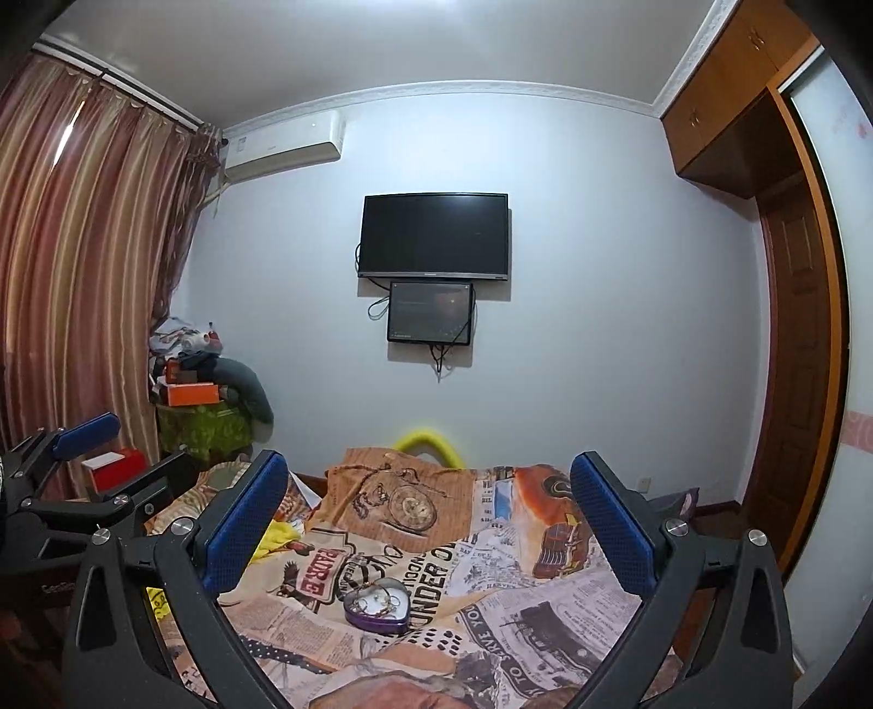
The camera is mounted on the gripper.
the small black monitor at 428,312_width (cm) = 39.4
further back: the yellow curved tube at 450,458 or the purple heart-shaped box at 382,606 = yellow curved tube
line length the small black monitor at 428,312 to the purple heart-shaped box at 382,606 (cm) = 130.5
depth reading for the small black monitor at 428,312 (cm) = 156.0
